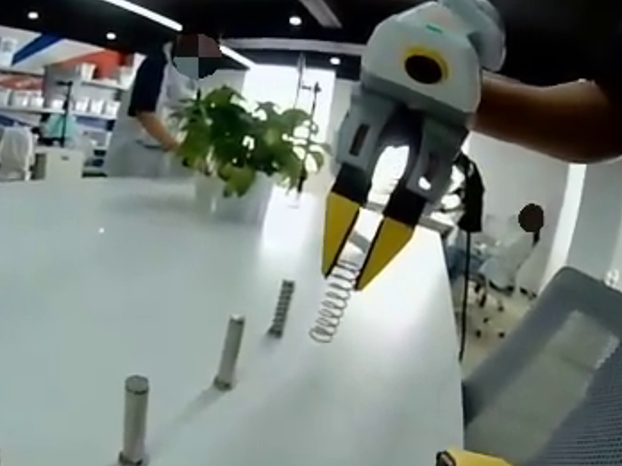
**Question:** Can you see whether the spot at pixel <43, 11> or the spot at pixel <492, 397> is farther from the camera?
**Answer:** The spot at pixel <43, 11>

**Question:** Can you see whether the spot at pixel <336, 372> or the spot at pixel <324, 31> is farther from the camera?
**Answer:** The spot at pixel <324, 31>

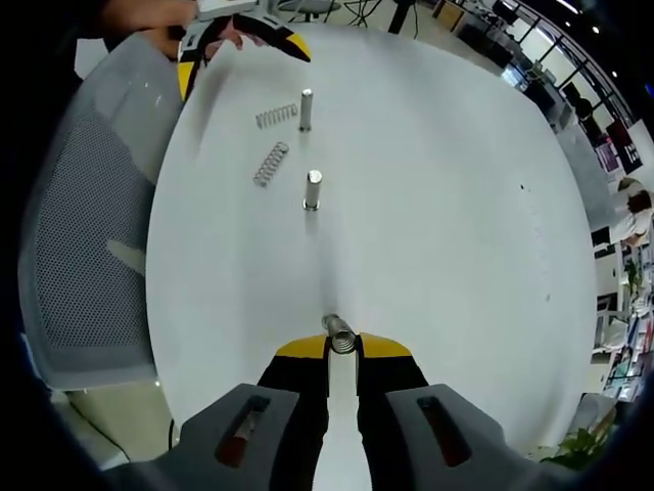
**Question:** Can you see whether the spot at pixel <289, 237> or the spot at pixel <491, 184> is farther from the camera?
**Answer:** The spot at pixel <491, 184>

